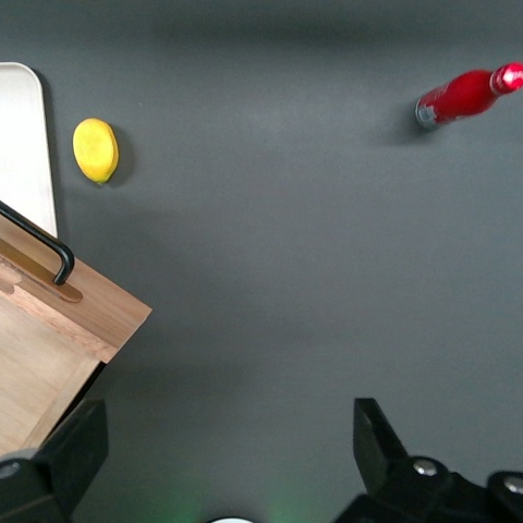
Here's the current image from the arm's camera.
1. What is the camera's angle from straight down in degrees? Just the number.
11
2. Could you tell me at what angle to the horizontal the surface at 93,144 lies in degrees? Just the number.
4
